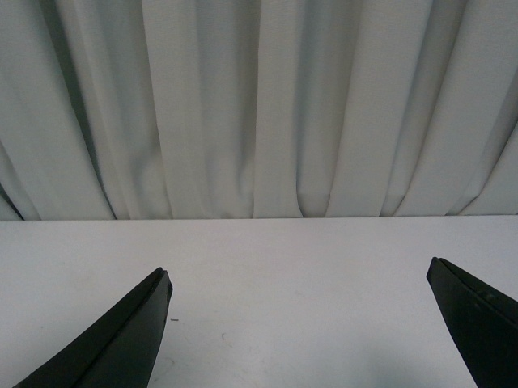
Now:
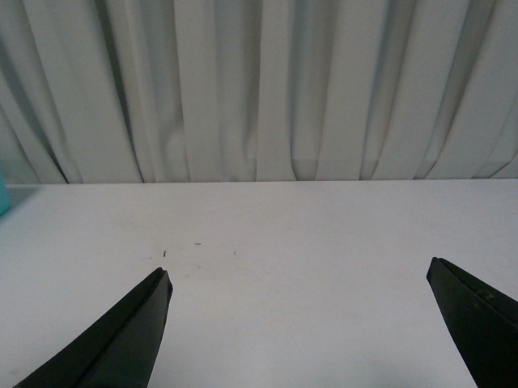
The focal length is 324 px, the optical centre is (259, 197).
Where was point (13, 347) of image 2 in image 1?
[13, 349]
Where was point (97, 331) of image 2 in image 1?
on the gripper
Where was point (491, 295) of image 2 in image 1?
on the gripper
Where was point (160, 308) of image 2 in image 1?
on the gripper
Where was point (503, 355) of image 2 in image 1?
on the gripper
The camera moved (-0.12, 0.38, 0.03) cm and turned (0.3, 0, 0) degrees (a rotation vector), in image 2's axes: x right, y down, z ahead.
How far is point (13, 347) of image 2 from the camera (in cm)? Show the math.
Same point in image 1: (13, 349)
Lens distortion: small
With the camera's turn undone = (13, 349) rotated by (-0.3, 0, 0) degrees = (12, 351)
Disparity in y = 351 - 347 = 4 px, too small to triangulate
Estimated depth ≈ 36.5 cm
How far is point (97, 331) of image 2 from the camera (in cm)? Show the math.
Same point in image 1: it moves with the camera, so can't triangulate
Estimated depth ≈ 7.3 cm
